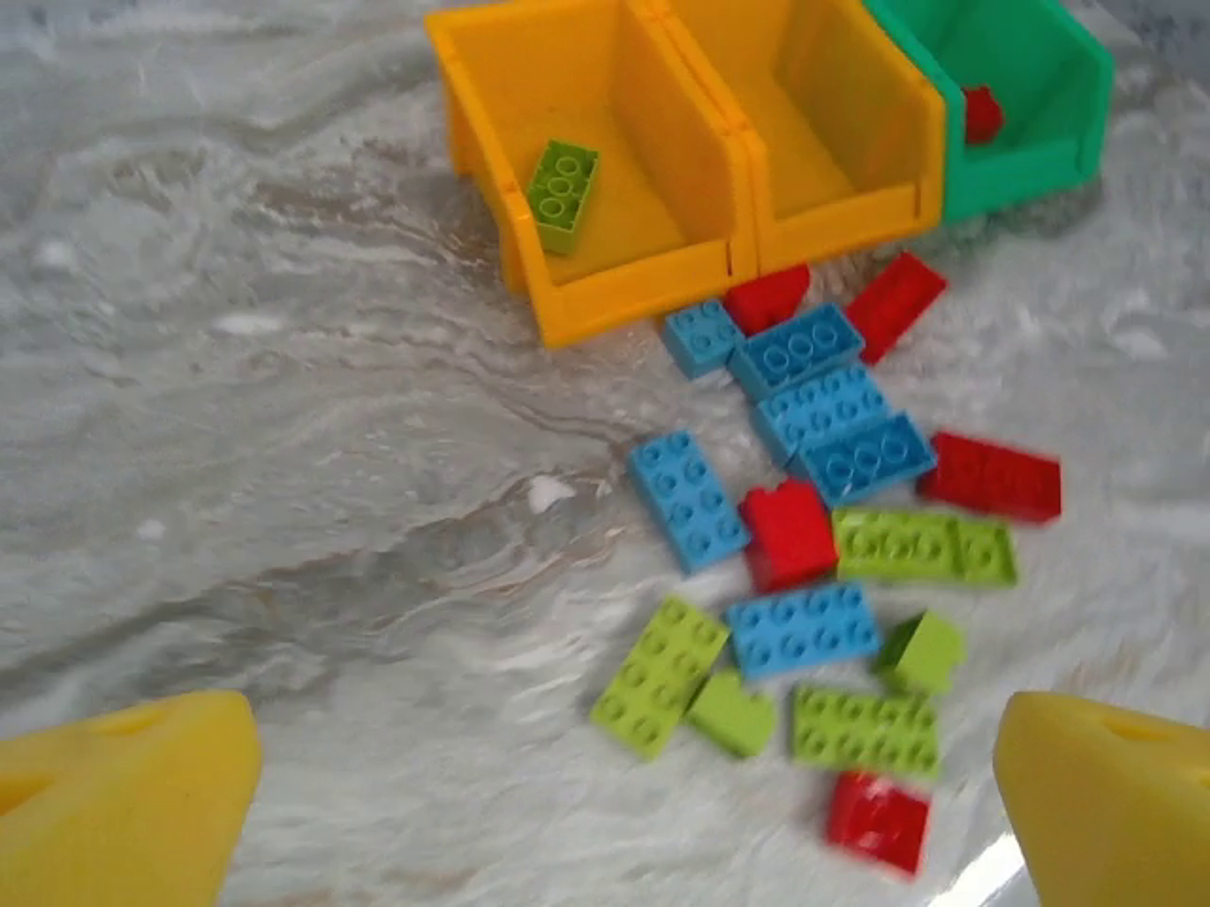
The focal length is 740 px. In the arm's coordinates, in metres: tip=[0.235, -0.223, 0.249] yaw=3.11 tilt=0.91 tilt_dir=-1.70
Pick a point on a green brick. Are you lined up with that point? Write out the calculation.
Green brick: at (562, 191)
Where the gripper would land if it went straight down: (558, 794)
Gap right in the image ≈ -0.010 m
Gap up in the image ≈ 0.308 m
Image right, in the arm's axes = (cos(yaw), sin(yaw)) = (cos(3.11), sin(3.11)) = (-1.000, 0.032)
Image up, in the arm's axes = (-sin(yaw), cos(yaw)) = (-0.032, -1.000)
Move = gap right · image right + gap up · image up = -0.010 · (-1.000, 0.032) + 0.308 · (-0.032, -1.000) = (0.000, -0.308) m
New position = tip + move = (0.235, -0.223) + (0.000, -0.308) = (0.235, -0.531) m
Length of the move = √(0.000² + (-0.308)²) = 0.308 m
Lined up (within 0.02 m)? 0.308 ≥ 0.02, so no
